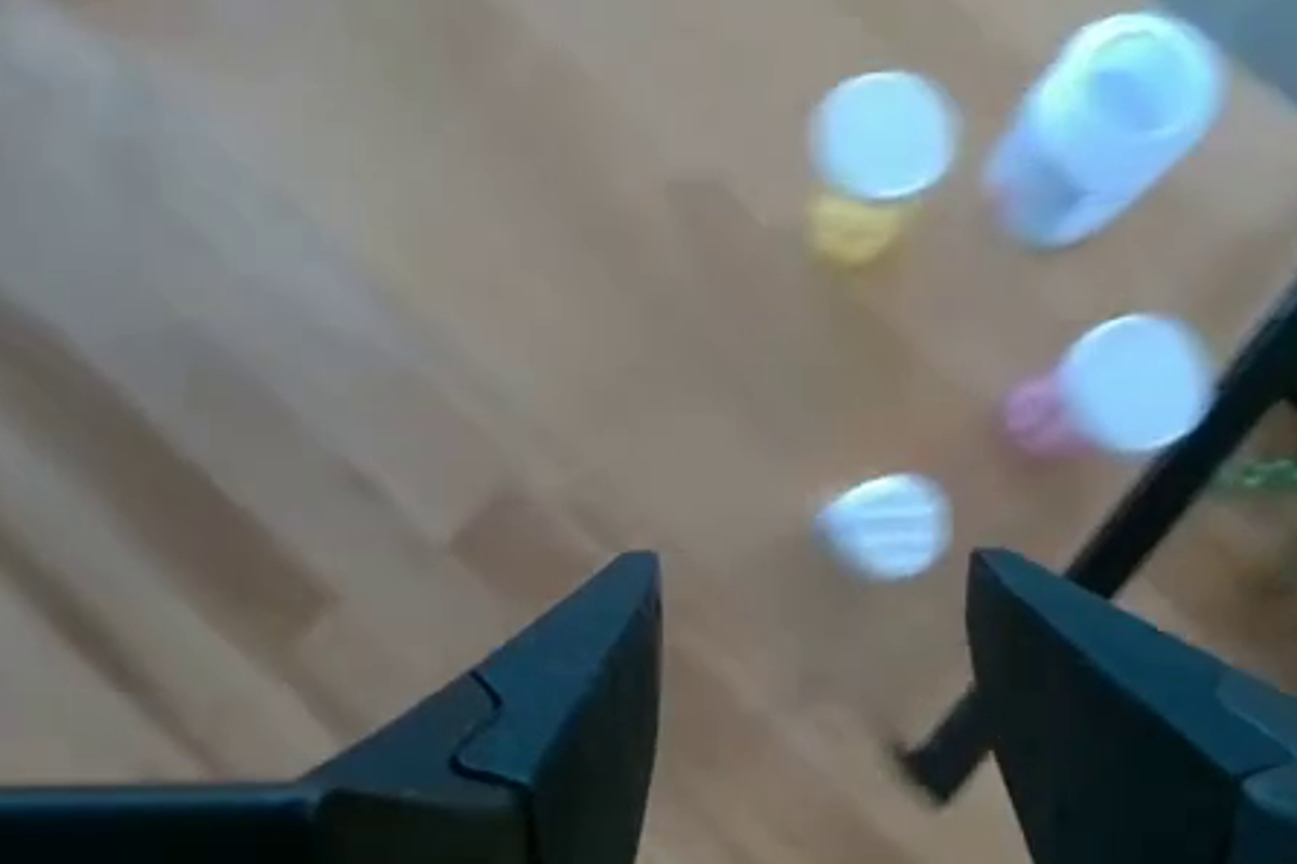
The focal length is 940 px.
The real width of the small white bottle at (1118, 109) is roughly 3cm.
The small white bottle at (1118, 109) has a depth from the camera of 19cm.
